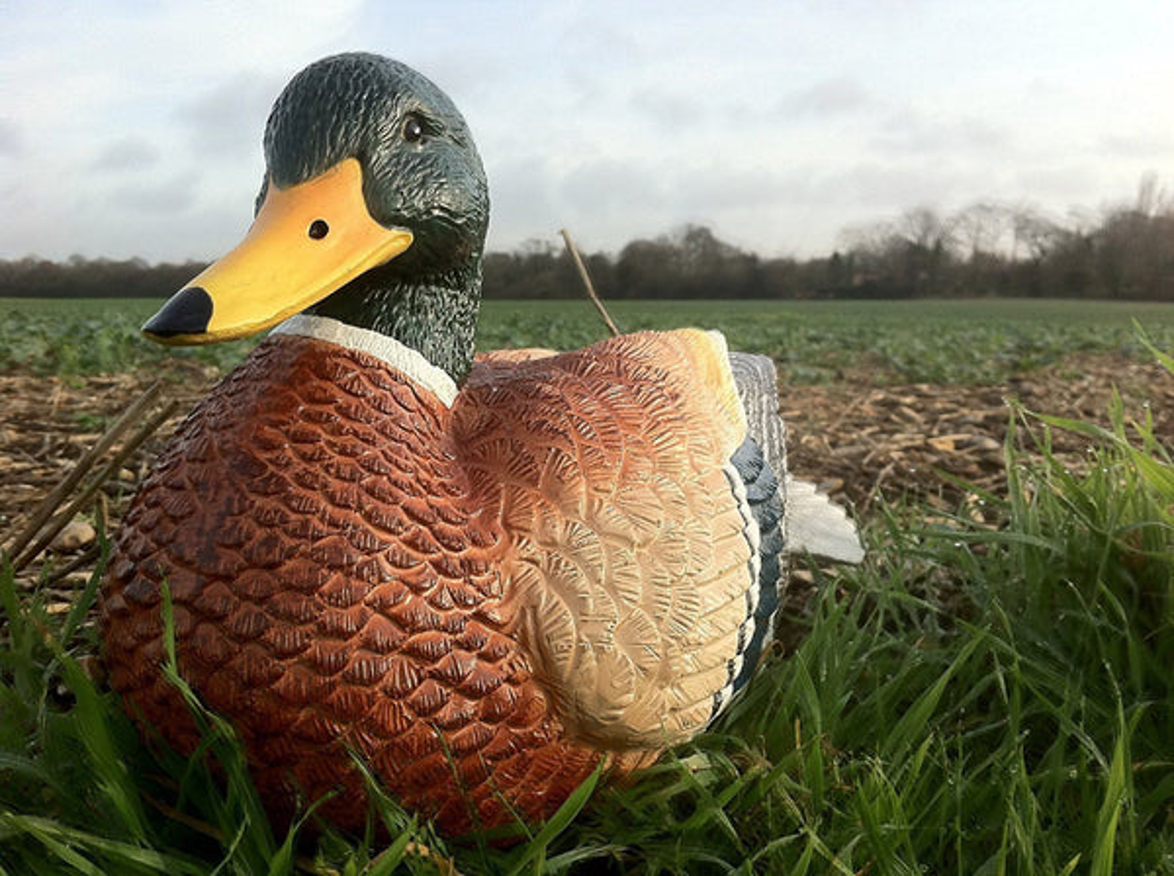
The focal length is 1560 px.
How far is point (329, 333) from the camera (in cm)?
56.9
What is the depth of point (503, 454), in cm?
58.2
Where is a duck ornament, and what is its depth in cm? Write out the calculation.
Position in the image: (441, 501)
Opposite edges: (265, 137), (623, 771)
Apparent size = sqrt((623 - 265)^2 + (771 - 137)^2) = 728 px
Physical size ≈ 26.0 cm
Distance = focal length * physical size / apparent size = 1560 * 26.0 / 728 = 55.7 cm
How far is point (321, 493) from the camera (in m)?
0.538
